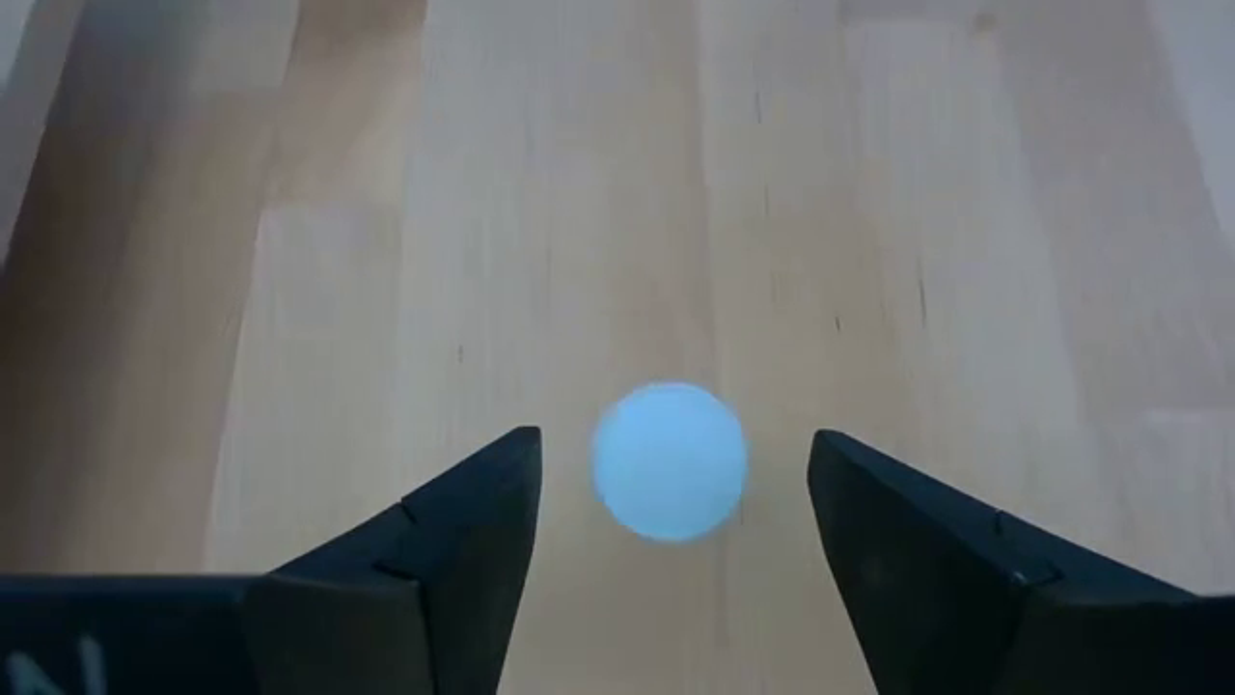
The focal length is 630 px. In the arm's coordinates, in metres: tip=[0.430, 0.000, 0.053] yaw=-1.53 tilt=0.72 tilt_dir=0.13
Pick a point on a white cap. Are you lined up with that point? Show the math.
White cap: at (666, 462)
Where the gripper would land if it went straight down: (680, 462)
Error right in the image ≈ -0.002 m
Error up in the image ≈ -0.001 m
Image right, in the arm's axes = (cos(yaw), sin(yaw)) = (cos(-1.53), sin(-1.53)) = (0.041, -0.999)
Image up, in the arm's axes = (-sin(yaw), cos(yaw)) = (0.999, 0.041)
Move = error right × image right + error up × image up = -0.002 × (0.041, -0.999) + (-0.001) × (0.999, 0.041) = (-0.001, 0.002) m
Target = tip + move = (0.430, 0.000) + (-0.001, 0.002) = (0.429, 0.002) m
Length of the move = √((-0.001)² + 0.002²) = 0.002 m
Lined up (within 0.02 m)? 0.002 < 0.02, so yes
